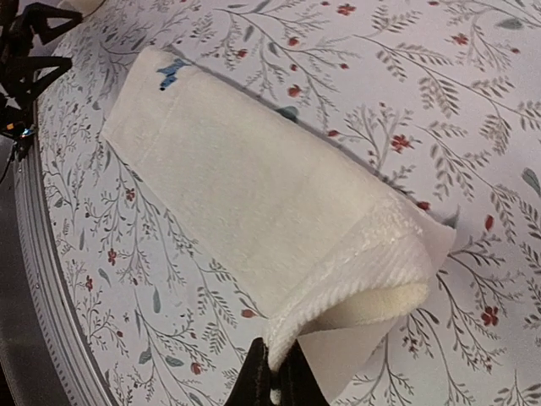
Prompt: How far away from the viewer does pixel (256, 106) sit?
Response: 23.0 centimetres

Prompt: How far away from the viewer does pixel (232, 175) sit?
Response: 23.0 centimetres

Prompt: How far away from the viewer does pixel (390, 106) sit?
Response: 19.5 centimetres

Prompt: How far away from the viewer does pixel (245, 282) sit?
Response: 21.6 centimetres

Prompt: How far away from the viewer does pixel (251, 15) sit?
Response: 26.4 centimetres

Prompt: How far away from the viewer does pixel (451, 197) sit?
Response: 16.9 centimetres

